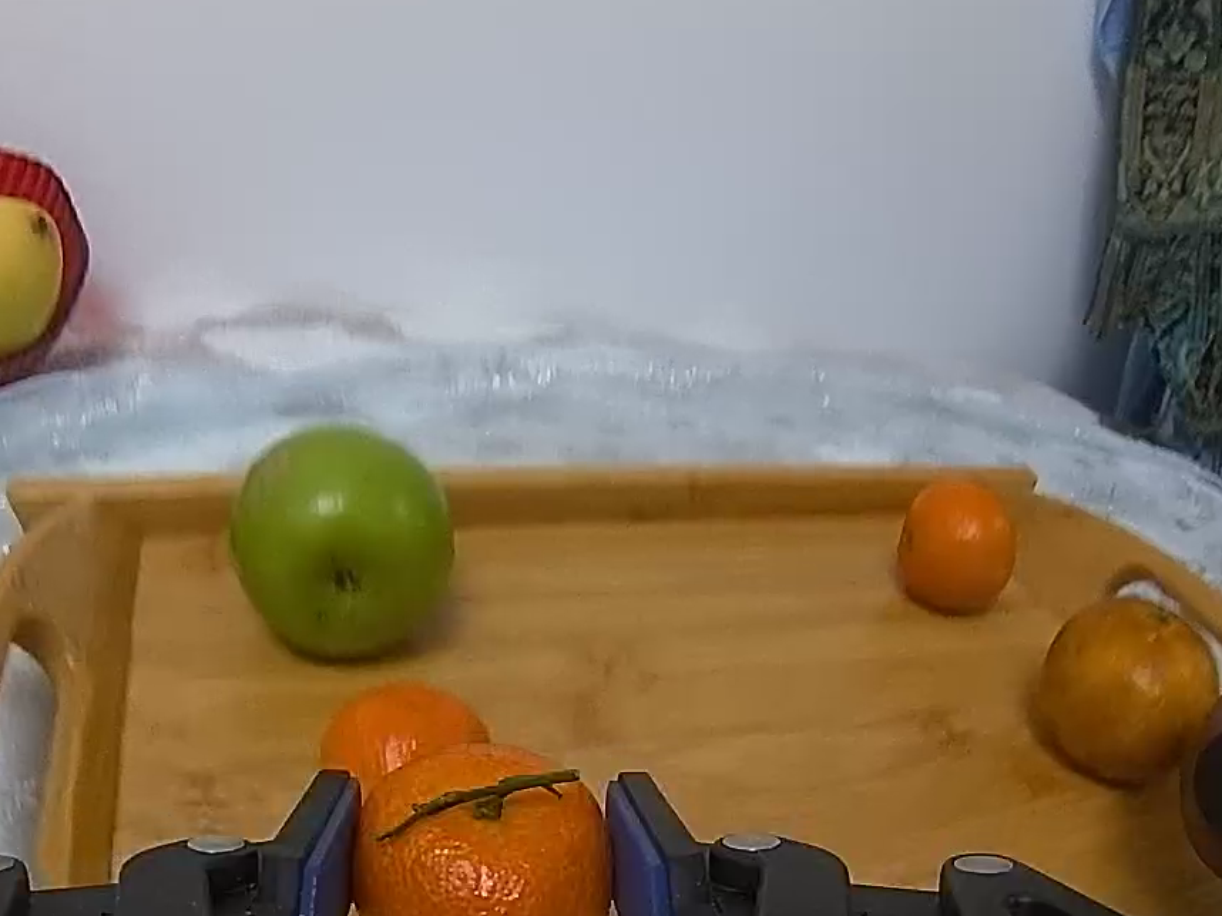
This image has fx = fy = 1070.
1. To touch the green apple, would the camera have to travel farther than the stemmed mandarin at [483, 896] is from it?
Yes.
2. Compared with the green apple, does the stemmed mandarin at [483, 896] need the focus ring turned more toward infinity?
No.
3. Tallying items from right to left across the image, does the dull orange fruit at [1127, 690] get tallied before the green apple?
Yes.
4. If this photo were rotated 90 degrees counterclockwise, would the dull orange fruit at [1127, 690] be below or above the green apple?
Above.
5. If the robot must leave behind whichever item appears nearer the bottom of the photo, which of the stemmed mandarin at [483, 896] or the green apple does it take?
The green apple.
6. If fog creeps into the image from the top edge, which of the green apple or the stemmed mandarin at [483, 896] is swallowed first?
The green apple.
